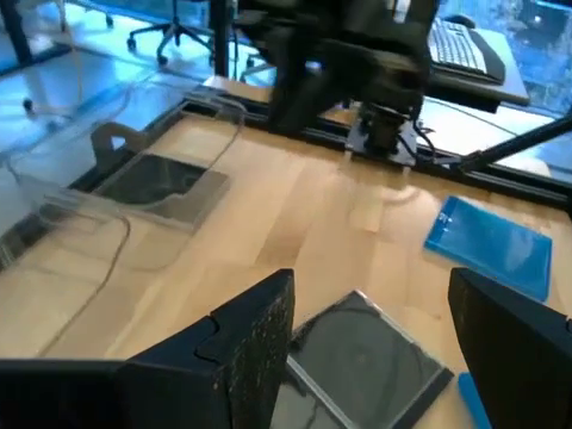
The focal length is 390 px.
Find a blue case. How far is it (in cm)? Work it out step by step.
Position in the image: (498, 248)
Edges: (436, 218), (550, 272)
Size in the image = sqrt((550 - 436)^2 + (272 - 218)^2) = 126 px
Actual size ≈ 17.5 cm
Distance = focal length * actual size / size in the image = 390 * 17.5 / 126 = 54.2 cm
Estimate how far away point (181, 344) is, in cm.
6.3
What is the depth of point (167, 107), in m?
0.694
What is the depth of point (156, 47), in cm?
331.8
